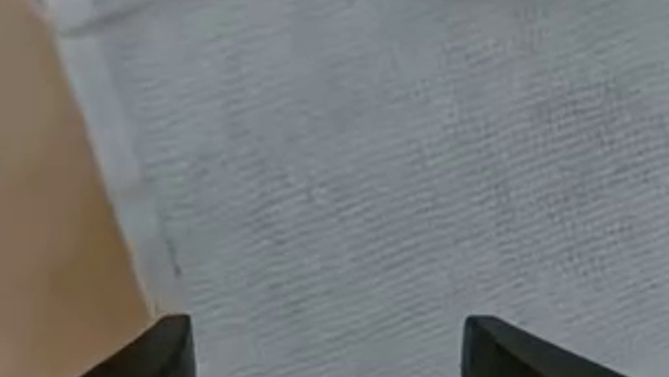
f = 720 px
> What is the true 3D distance from pixel (69, 9) to pixel (486, 182)?
a. 13.7 centimeters
b. 7.3 centimeters
c. 3.9 centimeters
d. 25.5 centimeters
b.
> From the camera, how far is pixel (486, 182)?
a. 7.8 centimeters
b. 12.5 centimeters
c. 20.0 centimeters
d. 4.9 centimeters
b.
> Which lies at the greater depth: pixel (641, 276) or pixel (169, 5)?
a. pixel (641, 276)
b. pixel (169, 5)
a.
> Let me know the depth of pixel (632, 304).
a. 8.9 centimeters
b. 4.0 centimeters
c. 13.3 centimeters
d. 6.0 centimeters
c.
> Please tell me the depth of pixel (304, 140) as seen from the camera.
a. 20.9 centimeters
b. 6.8 centimeters
c. 11.9 centimeters
c.
